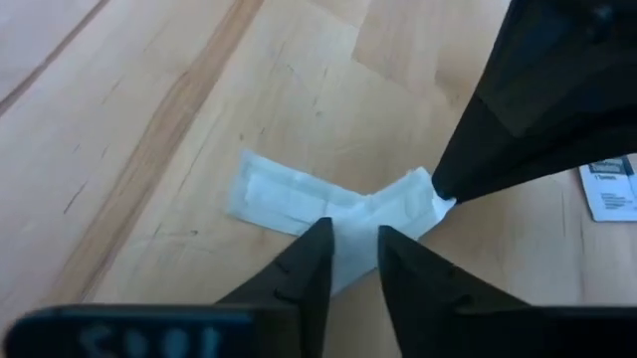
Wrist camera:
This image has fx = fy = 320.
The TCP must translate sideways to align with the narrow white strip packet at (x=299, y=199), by 0.7 in left.
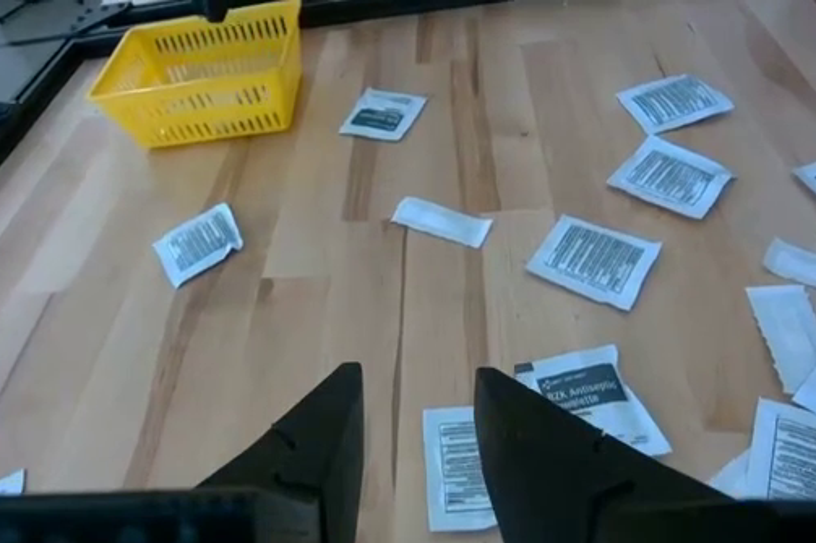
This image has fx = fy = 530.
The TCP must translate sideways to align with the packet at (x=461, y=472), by 1.0 in right.
